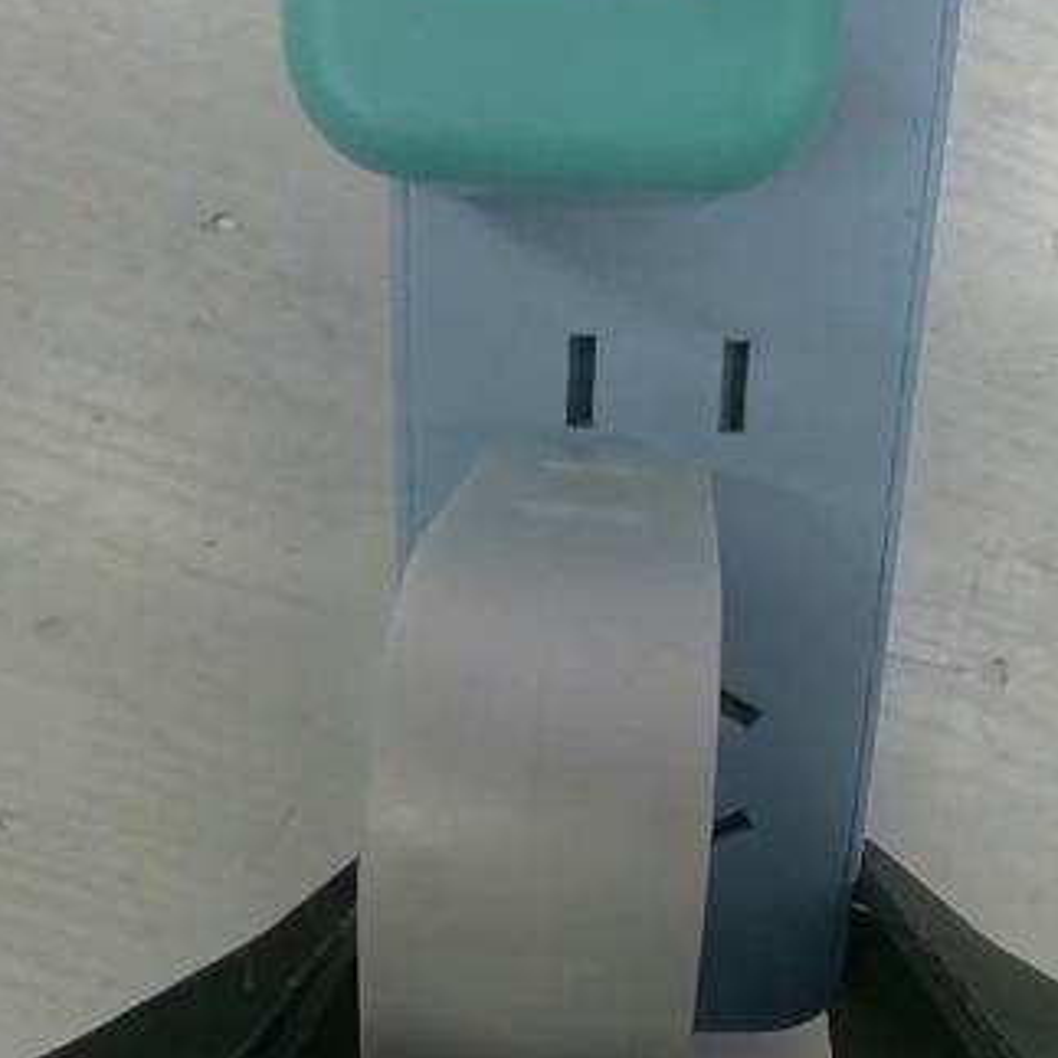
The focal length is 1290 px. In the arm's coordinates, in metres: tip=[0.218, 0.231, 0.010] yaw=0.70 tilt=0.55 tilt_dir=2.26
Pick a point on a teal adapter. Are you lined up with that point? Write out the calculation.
Teal adapter: pixel (496, 47)
Spot straight below the gripper: (630, 869)
Offset right in the picture ~ -0.007 m
Offset up in the picture ~ 0.078 m
Picture right, in the arm's axes = (cos(yaw), sin(yaw)) = (cos(0.70), sin(0.70)) = (0.765, 0.644)
Picture up, in the arm's axes = (-sin(yaw), cos(yaw)) = (-0.644, 0.765)
Move = offset right * picture right + offset up * picture up = -0.007 * (0.765, 0.644) + 0.078 * (-0.644, 0.765) = (-0.056, 0.055) m
Target = tip + move = (0.218, 0.231) + (-0.056, 0.055) = (0.162, 0.286) m
Distance to move = sqrt((-0.056)**2 + 0.055**2) = 0.078 m
Lined up (within 0.02 m)? 0.078 >= 0.02, so no
